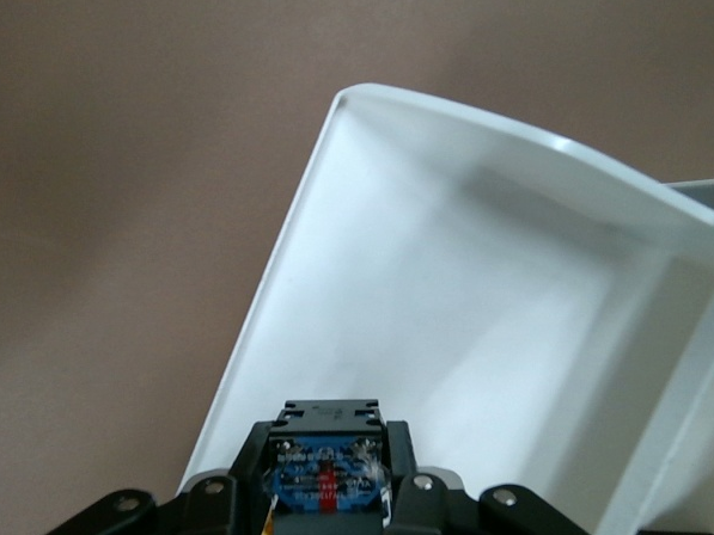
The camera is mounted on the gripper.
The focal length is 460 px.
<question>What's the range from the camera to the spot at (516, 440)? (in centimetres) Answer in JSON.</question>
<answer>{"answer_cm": 22.3}</answer>
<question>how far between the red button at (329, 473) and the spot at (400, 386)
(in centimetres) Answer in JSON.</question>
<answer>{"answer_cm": 10.1}</answer>
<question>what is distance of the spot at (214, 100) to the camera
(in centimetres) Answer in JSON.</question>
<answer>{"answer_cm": 32.4}</answer>
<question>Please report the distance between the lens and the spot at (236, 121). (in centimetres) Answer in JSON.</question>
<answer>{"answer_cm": 32.8}</answer>
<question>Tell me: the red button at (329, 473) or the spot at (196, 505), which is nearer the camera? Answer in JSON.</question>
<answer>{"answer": "spot at (196, 505)"}</answer>
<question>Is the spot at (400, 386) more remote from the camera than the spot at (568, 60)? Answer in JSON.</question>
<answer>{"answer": false}</answer>
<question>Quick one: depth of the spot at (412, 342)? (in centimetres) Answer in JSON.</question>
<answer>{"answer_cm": 22.7}</answer>
